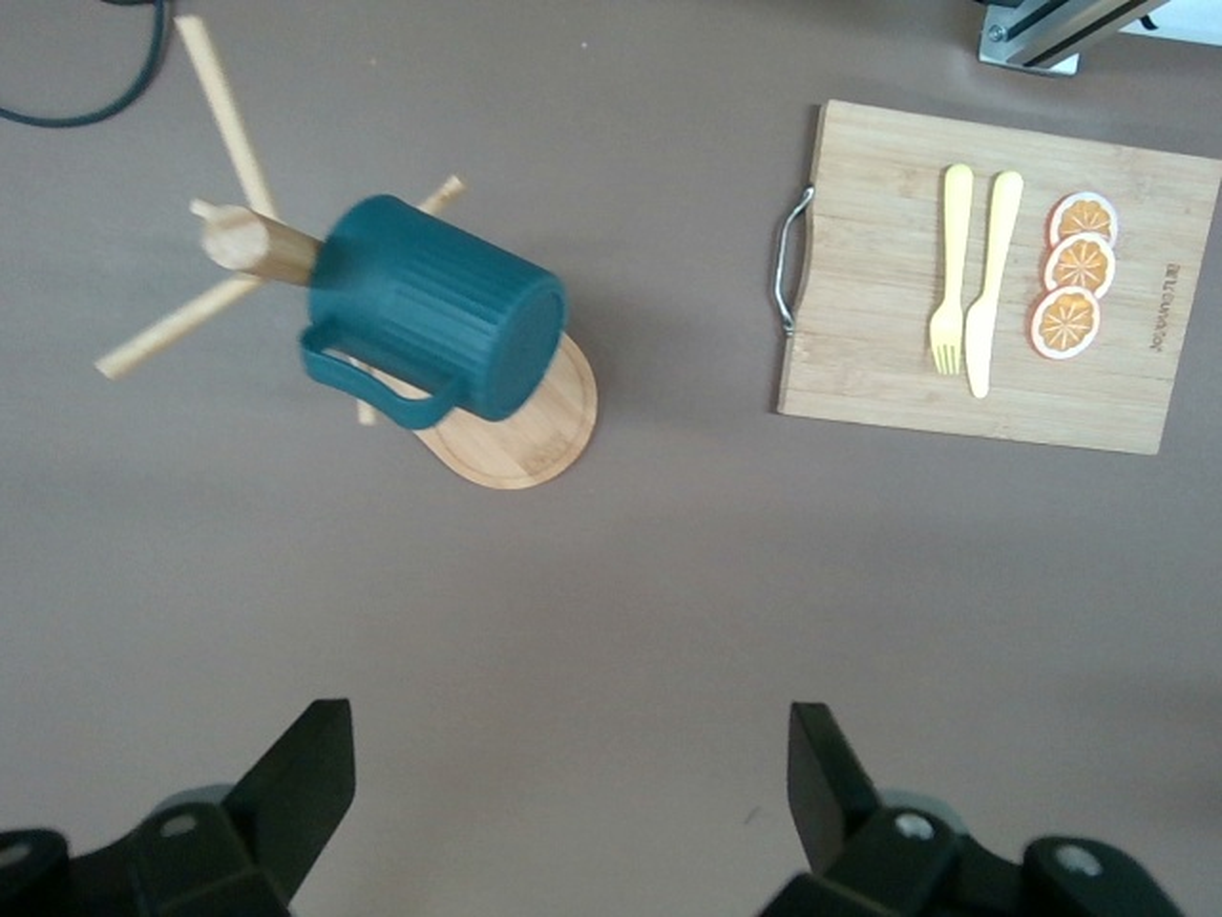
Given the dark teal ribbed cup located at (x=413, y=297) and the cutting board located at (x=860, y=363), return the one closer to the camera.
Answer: The dark teal ribbed cup
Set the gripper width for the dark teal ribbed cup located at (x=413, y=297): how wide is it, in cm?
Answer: Around 11.5 centimeters
